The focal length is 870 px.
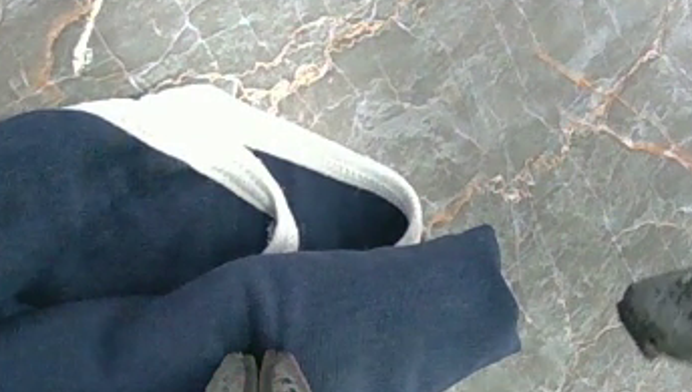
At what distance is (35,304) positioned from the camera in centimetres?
14.4

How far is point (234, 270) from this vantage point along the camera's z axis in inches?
5.93

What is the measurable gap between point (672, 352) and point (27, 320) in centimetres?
9.7

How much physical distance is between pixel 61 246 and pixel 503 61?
0.397 feet

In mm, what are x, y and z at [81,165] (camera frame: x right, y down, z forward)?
(-45, -5, 146)

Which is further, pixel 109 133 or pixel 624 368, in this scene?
pixel 624 368

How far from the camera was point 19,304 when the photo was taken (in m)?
0.141

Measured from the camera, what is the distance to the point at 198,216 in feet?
0.529

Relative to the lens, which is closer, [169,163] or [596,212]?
[169,163]

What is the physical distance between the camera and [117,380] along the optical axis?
0.137 meters

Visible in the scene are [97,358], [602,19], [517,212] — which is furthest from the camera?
[602,19]

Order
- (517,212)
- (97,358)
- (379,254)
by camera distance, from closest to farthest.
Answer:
(97,358) < (379,254) < (517,212)

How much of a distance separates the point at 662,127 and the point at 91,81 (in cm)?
16.4

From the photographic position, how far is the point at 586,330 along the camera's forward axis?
230 mm

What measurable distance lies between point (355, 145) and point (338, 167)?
0.040 ft

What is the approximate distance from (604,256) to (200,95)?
0.122 meters

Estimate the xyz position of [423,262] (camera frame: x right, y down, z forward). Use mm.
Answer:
(14, 12, 159)

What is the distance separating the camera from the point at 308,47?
186 mm

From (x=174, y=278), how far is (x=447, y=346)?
52 millimetres

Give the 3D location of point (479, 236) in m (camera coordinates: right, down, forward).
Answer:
(0.024, 0.008, 0.165)

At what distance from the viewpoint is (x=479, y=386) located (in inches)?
8.16

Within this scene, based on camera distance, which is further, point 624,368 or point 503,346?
point 624,368

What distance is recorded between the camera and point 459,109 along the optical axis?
20.9 centimetres
